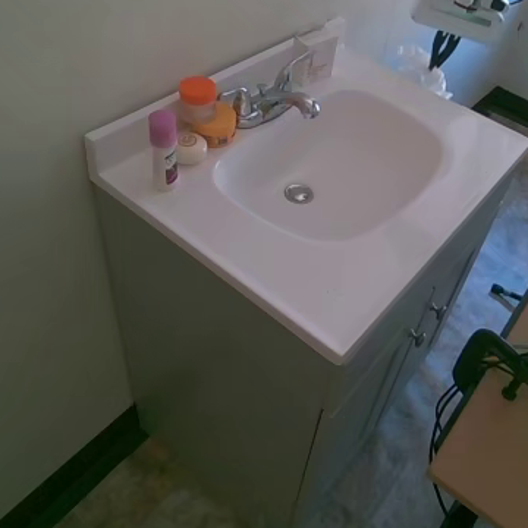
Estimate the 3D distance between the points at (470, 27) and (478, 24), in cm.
1.9
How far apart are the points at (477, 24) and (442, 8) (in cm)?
8.5
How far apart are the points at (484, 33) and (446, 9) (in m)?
0.100
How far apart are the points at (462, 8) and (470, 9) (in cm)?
1.7
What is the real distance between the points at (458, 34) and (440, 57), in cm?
6.5
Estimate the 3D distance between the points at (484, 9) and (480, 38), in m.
0.069
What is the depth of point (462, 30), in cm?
122.6
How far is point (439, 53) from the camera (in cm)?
127.1
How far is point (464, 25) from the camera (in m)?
1.220
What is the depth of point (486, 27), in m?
1.219
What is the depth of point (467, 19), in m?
1.212
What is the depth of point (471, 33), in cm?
122.9
